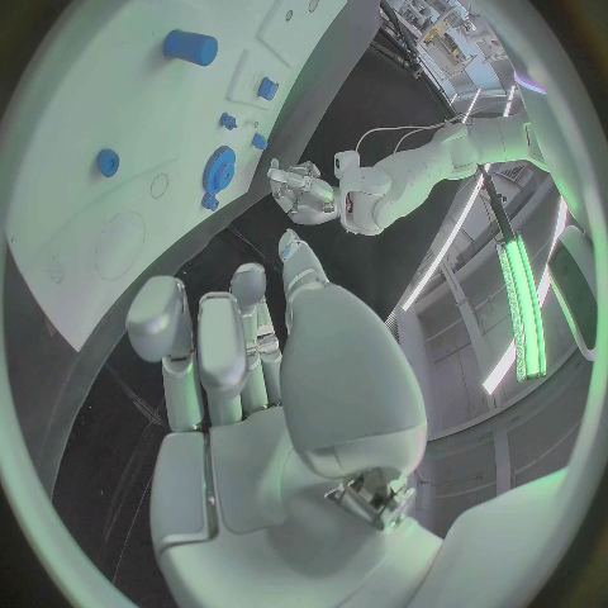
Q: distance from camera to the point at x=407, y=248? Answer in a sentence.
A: Judging by eye, the point at x=407, y=248 is 107.2 centimetres from the camera.
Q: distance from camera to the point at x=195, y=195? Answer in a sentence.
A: Judging by eye, the point at x=195, y=195 is 19.9 centimetres from the camera.
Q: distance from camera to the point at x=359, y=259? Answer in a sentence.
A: Judging by eye, the point at x=359, y=259 is 111.3 centimetres from the camera.
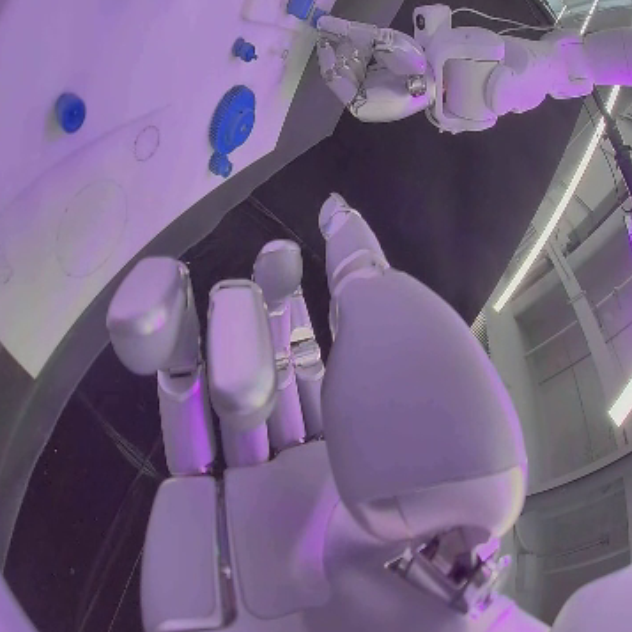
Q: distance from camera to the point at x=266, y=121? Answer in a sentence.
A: Judging by eye, the point at x=266, y=121 is 28.9 centimetres from the camera.
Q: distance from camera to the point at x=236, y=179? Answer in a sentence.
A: Judging by eye, the point at x=236, y=179 is 31.9 centimetres from the camera.
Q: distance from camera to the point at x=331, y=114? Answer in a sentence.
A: Judging by eye, the point at x=331, y=114 is 56.4 centimetres from the camera.
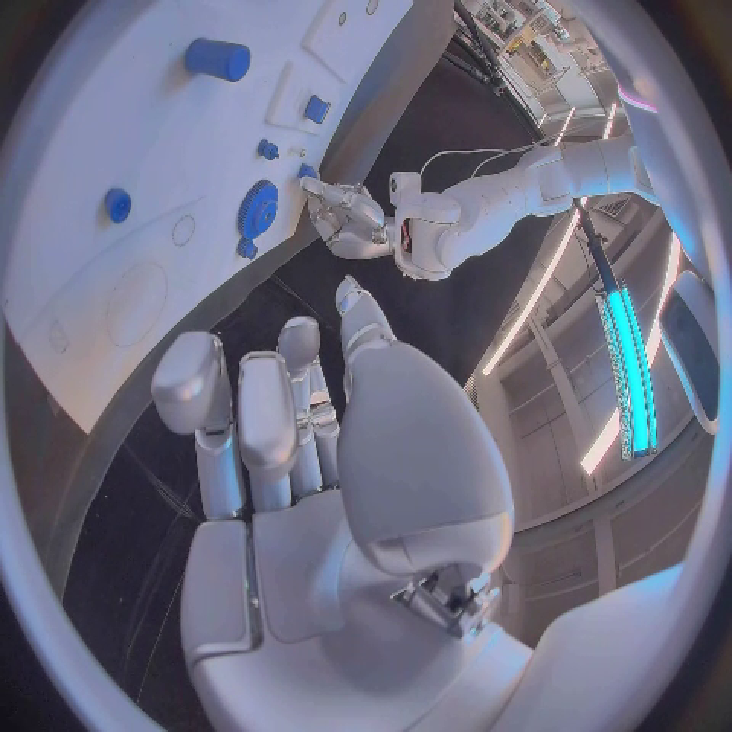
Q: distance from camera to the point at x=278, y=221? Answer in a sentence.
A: Judging by eye, the point at x=278, y=221 is 28.2 centimetres from the camera.
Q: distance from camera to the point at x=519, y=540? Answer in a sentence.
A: Judging by eye, the point at x=519, y=540 is 114.9 centimetres from the camera.
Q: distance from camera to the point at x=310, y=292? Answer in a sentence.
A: Judging by eye, the point at x=310, y=292 is 89.1 centimetres from the camera.
